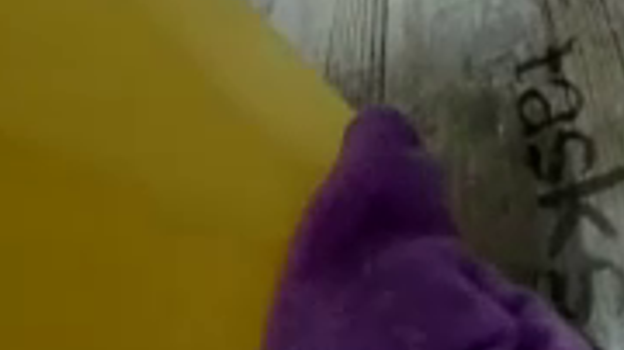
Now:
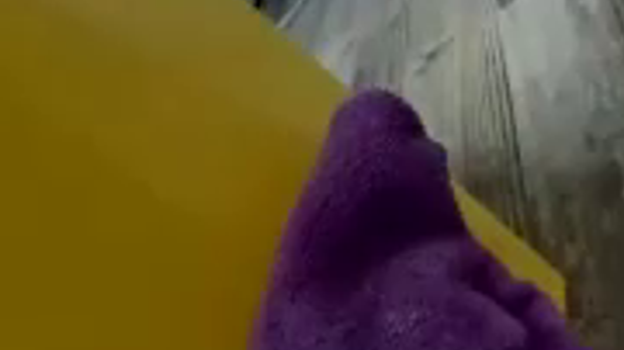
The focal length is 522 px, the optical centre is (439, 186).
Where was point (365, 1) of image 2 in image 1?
out of view
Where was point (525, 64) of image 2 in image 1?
out of view
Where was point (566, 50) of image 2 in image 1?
out of view
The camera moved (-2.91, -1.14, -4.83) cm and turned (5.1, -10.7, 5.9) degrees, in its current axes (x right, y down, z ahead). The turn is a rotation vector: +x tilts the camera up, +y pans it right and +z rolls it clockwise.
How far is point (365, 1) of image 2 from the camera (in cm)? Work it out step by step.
Match in image 1: out of view, so can't triangulate
Depth by eye ≈ 63.4 cm
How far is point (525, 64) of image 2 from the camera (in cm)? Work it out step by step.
Match in image 1: out of view, so can't triangulate
Depth by eye ≈ 32.3 cm
